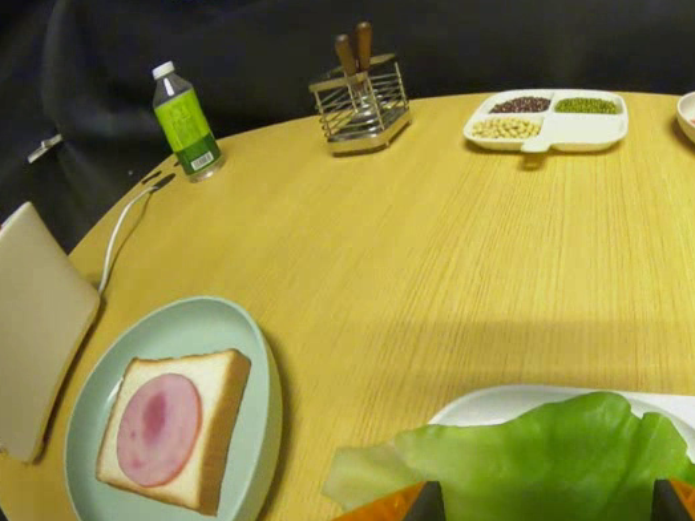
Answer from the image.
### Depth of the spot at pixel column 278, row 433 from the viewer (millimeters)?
199 millimeters

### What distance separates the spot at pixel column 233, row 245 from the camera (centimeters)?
40.8 centimeters

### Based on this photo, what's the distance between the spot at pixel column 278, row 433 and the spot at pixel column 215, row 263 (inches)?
9.0 inches

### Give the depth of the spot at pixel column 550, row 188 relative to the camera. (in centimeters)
30.7 centimeters

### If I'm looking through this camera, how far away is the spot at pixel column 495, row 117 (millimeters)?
413 millimeters

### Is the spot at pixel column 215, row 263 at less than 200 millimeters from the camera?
no

